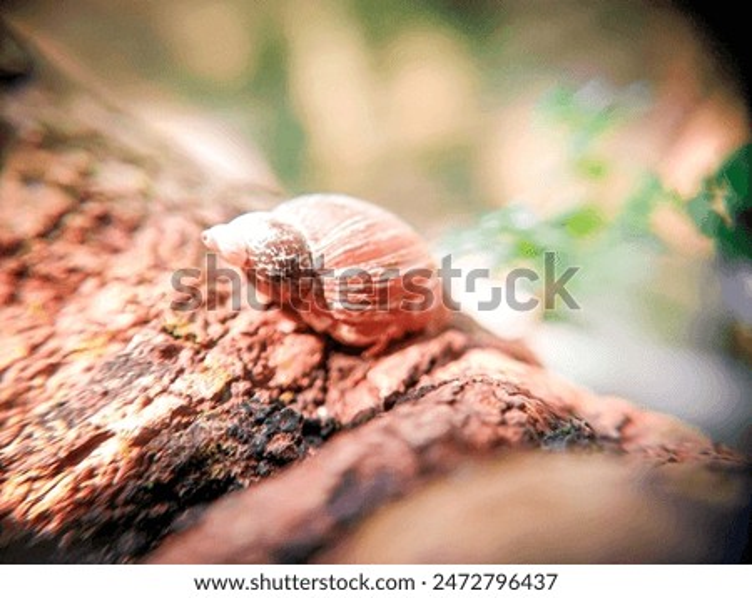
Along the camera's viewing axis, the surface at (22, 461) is 3.0 centimeters out.
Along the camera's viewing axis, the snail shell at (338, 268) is 3.6 centimeters out.
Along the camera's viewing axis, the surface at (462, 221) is 5.0 centimeters out.
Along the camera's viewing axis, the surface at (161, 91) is 4.4 centimeters out.
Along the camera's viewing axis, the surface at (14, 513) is 2.9 centimeters out.
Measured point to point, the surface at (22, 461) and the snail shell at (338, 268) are 2.3 centimeters apart.
